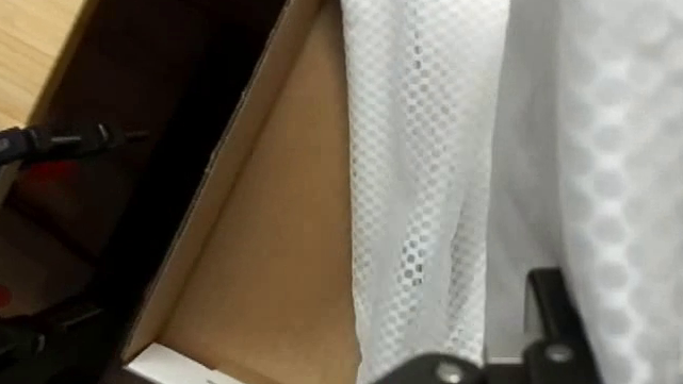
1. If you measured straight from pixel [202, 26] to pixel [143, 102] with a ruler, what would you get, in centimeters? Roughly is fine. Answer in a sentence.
That's roughly 16 cm.
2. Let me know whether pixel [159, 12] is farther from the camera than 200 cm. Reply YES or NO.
NO
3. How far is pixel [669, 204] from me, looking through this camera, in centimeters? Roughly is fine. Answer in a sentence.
It's about 12 cm away.
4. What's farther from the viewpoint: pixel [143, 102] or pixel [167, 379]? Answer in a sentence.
Pixel [143, 102] is more distant.
